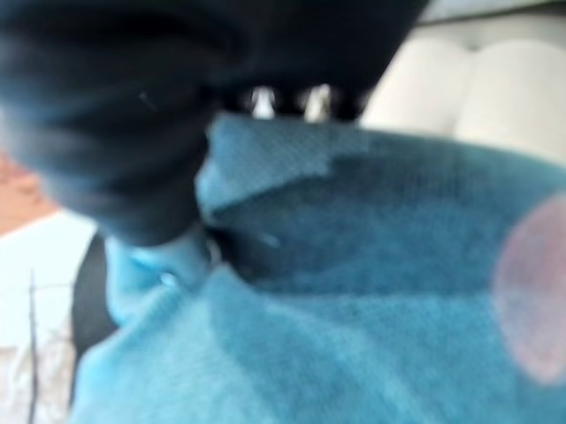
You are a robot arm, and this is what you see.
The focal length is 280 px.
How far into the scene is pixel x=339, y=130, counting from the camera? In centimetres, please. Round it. 10 centimetres
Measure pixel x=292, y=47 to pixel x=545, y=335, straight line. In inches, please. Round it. 5 inches
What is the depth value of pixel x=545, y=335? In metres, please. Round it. 0.10 metres
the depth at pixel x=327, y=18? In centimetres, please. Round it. 6 centimetres
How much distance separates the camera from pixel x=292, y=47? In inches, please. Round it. 3 inches
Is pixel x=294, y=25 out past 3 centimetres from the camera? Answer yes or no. Yes
